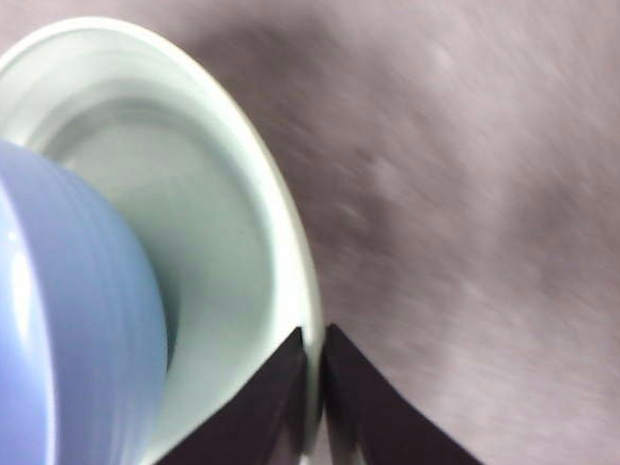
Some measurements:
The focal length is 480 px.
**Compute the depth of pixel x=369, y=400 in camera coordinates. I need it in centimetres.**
About 8.5 centimetres

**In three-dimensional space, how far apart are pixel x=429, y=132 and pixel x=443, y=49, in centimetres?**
About 3.2 centimetres

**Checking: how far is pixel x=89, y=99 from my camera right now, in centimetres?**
About 16.7 centimetres

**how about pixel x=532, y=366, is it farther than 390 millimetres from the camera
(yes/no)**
No

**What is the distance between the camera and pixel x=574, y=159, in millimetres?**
About 157 millimetres

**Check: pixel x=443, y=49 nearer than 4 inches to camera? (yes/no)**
No

